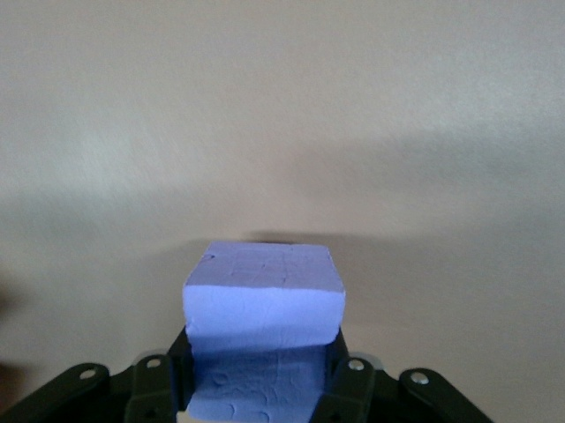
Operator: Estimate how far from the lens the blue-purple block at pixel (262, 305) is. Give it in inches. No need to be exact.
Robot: 5 inches
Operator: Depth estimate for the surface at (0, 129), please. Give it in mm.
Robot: 205 millimeters
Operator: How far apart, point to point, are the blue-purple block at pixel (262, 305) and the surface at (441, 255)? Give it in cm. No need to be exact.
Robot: 14 centimeters
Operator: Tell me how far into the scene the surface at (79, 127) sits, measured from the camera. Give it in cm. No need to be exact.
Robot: 20 centimeters
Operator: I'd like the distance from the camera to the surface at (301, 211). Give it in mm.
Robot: 210 millimeters
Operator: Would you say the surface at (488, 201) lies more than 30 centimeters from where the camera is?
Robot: no
